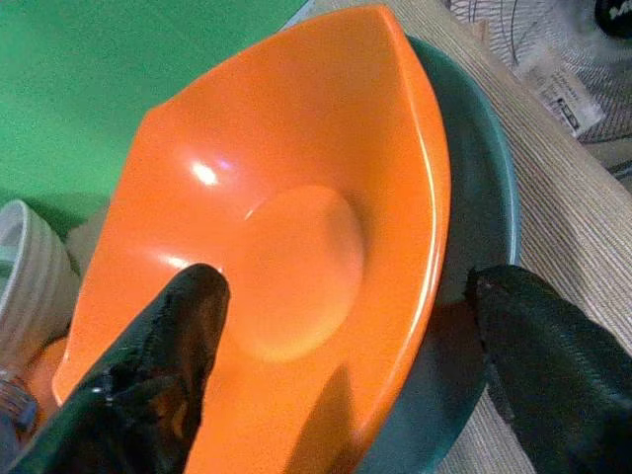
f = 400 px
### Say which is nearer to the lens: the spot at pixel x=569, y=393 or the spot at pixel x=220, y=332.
spot at pixel x=569, y=393

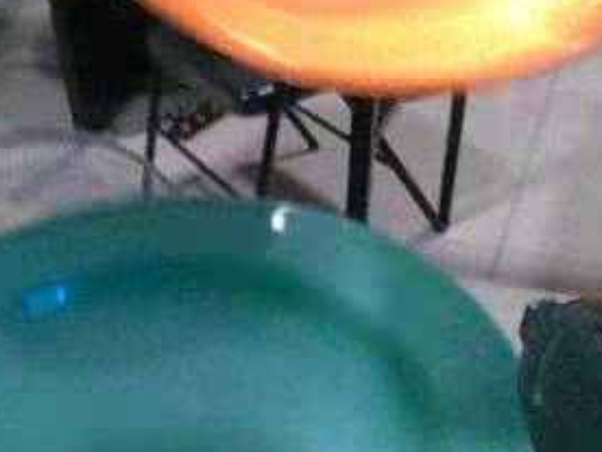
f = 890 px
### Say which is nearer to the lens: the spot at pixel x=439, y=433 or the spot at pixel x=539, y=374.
spot at pixel x=539, y=374

